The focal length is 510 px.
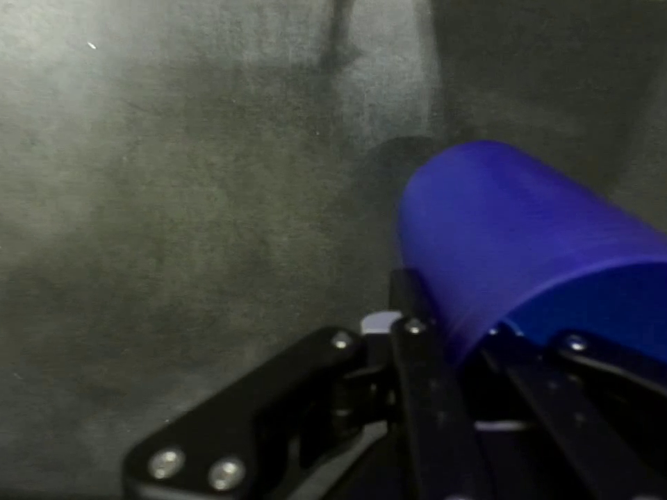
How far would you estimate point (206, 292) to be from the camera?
26.7 centimetres

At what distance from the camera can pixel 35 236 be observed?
24.8 centimetres

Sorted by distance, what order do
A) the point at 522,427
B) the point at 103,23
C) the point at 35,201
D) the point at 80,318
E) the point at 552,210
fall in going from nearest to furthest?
1. the point at 522,427
2. the point at 552,210
3. the point at 103,23
4. the point at 35,201
5. the point at 80,318

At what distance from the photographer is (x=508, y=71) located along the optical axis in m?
0.234

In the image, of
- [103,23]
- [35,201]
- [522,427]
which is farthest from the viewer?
[35,201]

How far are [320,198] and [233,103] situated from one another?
6.0 centimetres

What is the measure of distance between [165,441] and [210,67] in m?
0.179

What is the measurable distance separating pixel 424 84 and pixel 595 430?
18.2 centimetres

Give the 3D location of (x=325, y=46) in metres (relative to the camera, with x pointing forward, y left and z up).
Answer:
(0.224, 0.004, 0.090)

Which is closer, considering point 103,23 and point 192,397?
point 103,23

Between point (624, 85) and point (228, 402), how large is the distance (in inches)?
9.49

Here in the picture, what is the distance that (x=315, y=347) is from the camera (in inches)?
4.58

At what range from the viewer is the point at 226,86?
8.93 inches

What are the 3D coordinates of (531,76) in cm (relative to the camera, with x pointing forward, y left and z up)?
(23.7, -9.2, 8.1)

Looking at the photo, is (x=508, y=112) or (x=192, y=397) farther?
(x=192, y=397)

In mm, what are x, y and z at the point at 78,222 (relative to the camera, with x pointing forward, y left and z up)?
(247, 124, 13)

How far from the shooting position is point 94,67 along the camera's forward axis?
0.720 feet

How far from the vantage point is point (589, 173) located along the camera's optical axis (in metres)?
0.259

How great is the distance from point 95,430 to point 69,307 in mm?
83

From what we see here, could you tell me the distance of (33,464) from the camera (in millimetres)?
304

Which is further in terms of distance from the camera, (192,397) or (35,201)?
(192,397)

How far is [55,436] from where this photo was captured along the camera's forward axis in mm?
297

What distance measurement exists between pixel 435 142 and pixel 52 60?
173mm
